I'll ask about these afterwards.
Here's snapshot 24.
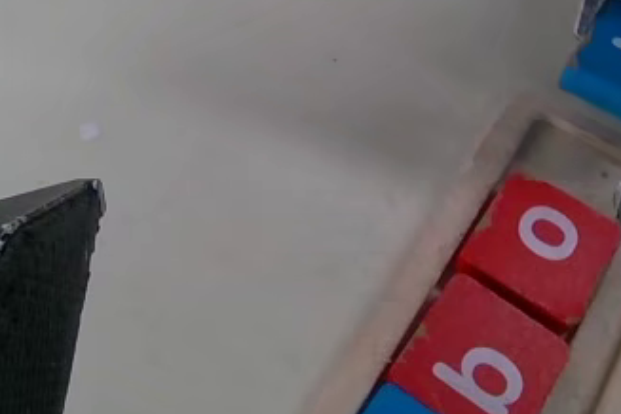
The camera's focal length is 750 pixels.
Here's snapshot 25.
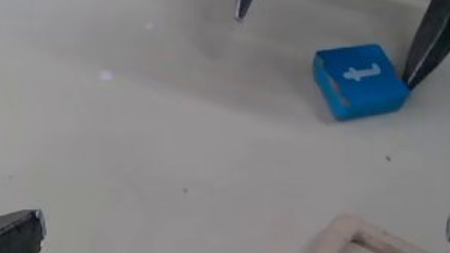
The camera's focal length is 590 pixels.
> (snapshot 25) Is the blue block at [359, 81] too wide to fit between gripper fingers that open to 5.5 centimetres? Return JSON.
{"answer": false}
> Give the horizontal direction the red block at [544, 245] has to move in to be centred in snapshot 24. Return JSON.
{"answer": "left"}
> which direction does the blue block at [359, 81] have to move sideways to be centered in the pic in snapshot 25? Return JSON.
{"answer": "left"}
